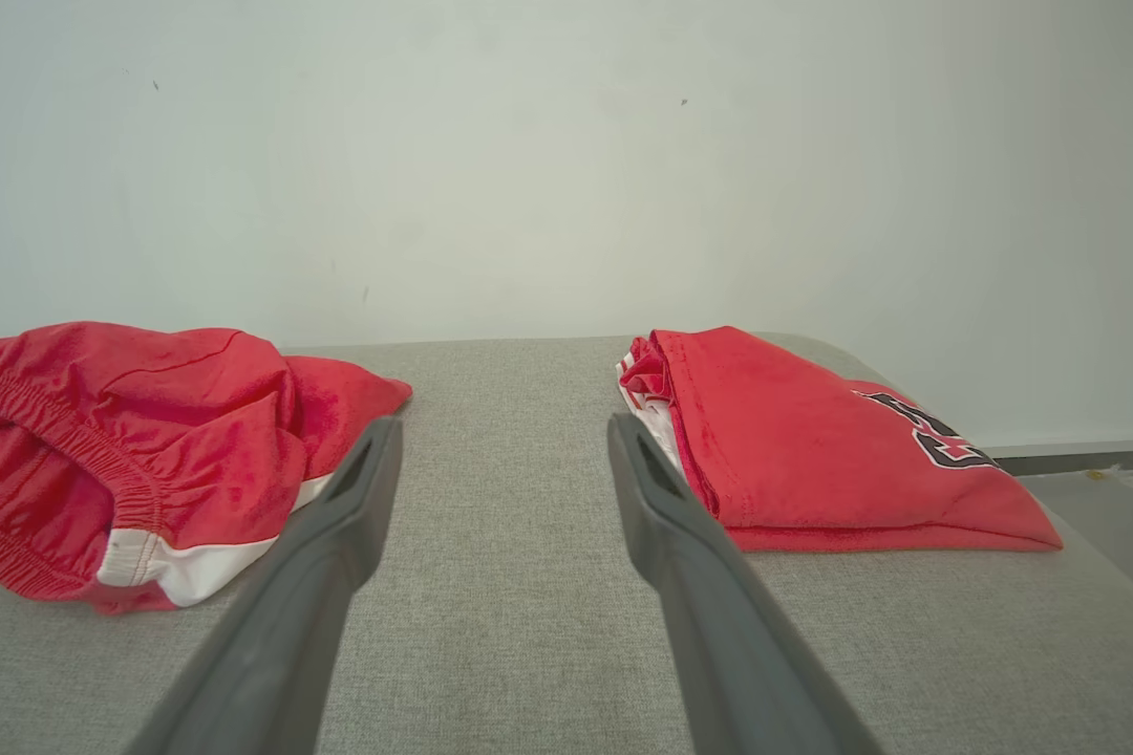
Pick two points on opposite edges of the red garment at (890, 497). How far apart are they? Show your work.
Actual size ≈ 19.5 cm
Edge pixels: (670, 412), (1026, 550)
Size in pixels = √((1026 − 670)² + (550 − 412)²) = 382 px
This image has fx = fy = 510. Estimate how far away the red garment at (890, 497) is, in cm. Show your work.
Depth = focal length × actual size / size in pixels = 510 × 19.5 / 382 = 26.0 cm
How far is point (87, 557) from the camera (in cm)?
23.7
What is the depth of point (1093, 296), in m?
0.647
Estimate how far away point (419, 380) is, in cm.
40.4
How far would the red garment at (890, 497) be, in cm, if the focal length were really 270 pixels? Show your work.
Depth = focal length × actual size / size in pixels = 270 × 19.5 / 382 = 13.8 cm
